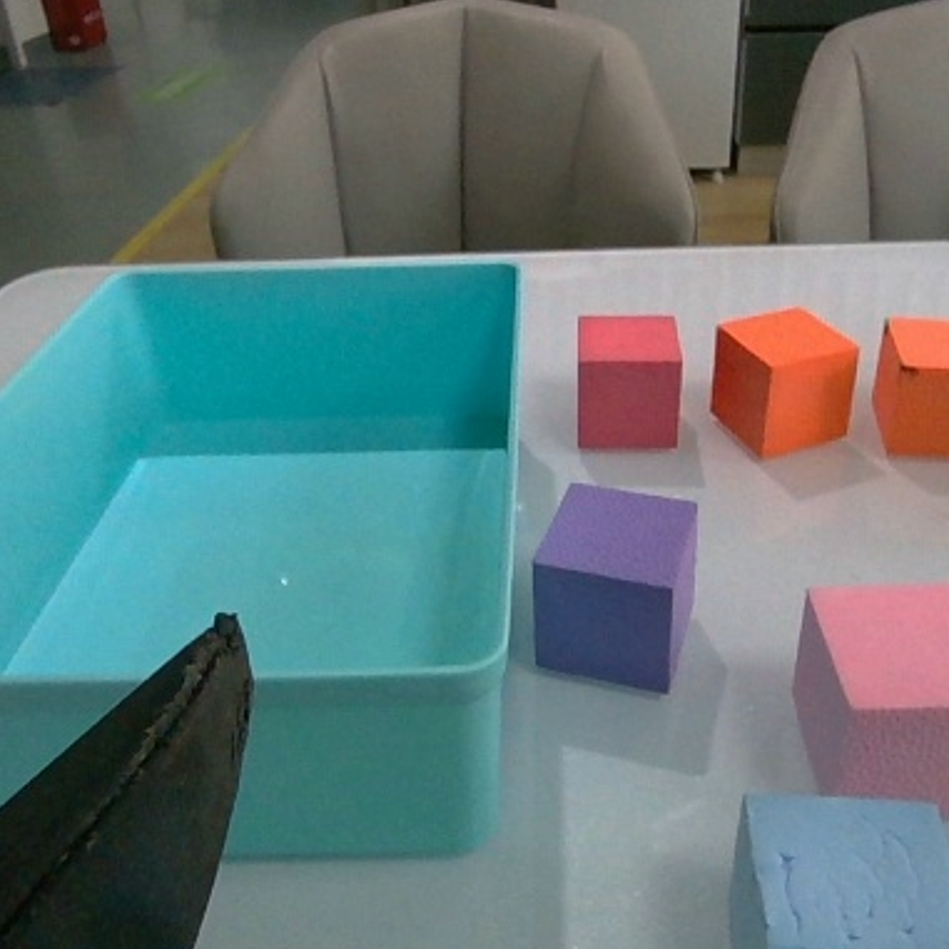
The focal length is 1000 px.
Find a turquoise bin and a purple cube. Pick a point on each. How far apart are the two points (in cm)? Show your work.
Turquoise bin: pixel (270, 447), depth ≈ 59.5 cm
Purple cube: pixel (613, 561), depth ≈ 40.0 cm
Gap in the image plane ≈ 19.4 cm
Depth gap = 59.5 - 40.0 = 19.5 cm
Distance = sqrt(gap in the image plane^2 + depth gap^2) = sqrt(19.4^2 + 19.5^2) = 27.5 cm
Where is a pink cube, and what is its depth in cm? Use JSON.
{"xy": [905, 698], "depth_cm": 33.4}
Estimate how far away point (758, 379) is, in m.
0.556
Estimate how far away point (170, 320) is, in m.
0.584
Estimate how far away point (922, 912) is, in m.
0.270
